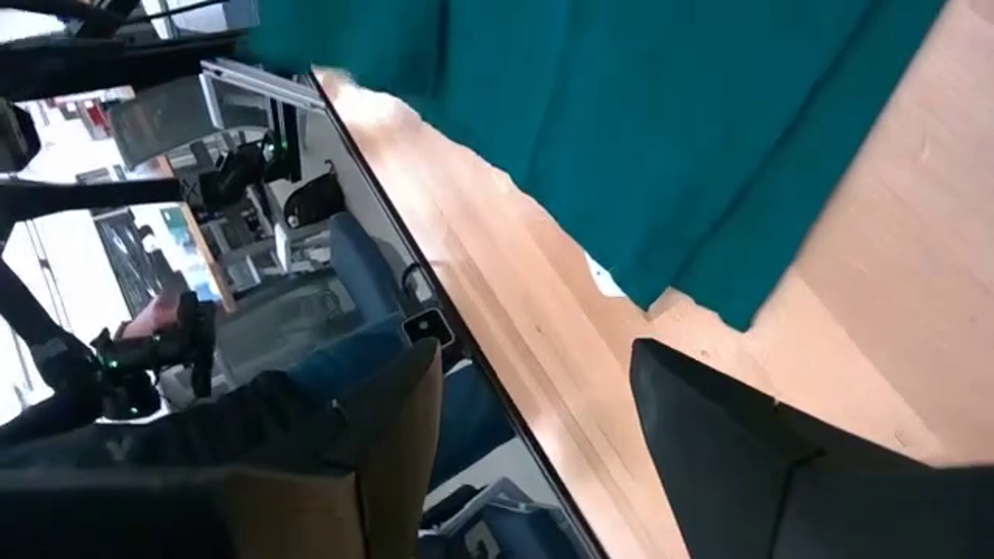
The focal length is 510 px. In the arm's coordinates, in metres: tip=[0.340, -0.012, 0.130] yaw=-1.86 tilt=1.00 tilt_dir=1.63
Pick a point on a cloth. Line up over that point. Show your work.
Cloth: at (671, 114)
Spot straight below the gripper: (862, 193)
Gap right in the image ≈ -0.081 m
Gap up in the image ≈ 0.004 m
Image right, in the arm's axes = (cos(yaw), sin(yaw)) = (cos(-1.86), sin(-1.86)) = (-0.285, -0.958)
Image up, in the arm's axes = (-sin(yaw), cos(yaw)) = (0.958, -0.285)
Move = gap right · image right + gap up · image up = -0.081 · (-0.285, -0.958) + 0.004 · (0.958, -0.285) = (0.027, 0.076) m
Target = tip + move = (0.340, -0.012) + (0.027, 0.076) = (0.367, 0.064) m
Length of the move = √(0.027² + 0.076²) = 0.081 m
Lined up before moving (within 0.02 m)? 0.081 ≥ 0.02, so no
